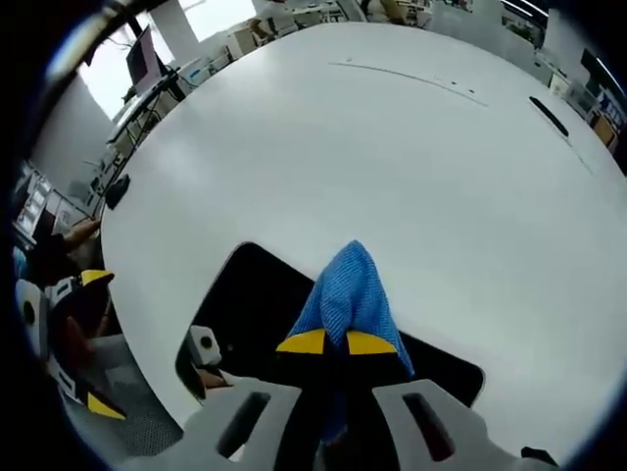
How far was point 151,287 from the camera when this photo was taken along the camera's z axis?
0.584 ft

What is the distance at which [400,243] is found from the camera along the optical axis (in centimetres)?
14.7

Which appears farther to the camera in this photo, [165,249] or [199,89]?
[199,89]

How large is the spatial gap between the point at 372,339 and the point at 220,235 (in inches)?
6.38

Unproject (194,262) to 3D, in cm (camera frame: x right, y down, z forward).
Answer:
(-12.9, 2.5, 17.7)

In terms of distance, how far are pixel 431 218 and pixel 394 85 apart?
23.3 cm

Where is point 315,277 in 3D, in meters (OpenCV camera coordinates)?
(-0.005, 0.029, 0.148)

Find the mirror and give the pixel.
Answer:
(250, 289)

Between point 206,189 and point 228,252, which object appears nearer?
point 228,252

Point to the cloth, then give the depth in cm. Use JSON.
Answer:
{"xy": [345, 289], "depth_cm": 10.9}

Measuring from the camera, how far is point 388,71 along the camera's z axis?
264mm

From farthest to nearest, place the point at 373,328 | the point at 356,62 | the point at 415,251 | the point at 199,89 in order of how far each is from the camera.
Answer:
the point at 199,89
the point at 356,62
the point at 415,251
the point at 373,328

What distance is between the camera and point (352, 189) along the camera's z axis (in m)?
0.17

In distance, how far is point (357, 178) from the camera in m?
0.18

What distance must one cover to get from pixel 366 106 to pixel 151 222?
336 mm

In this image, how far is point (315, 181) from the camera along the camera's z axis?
0.604ft

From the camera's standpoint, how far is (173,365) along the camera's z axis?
13.9 centimetres

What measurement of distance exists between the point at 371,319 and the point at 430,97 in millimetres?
299

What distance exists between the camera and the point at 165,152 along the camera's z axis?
0.978ft
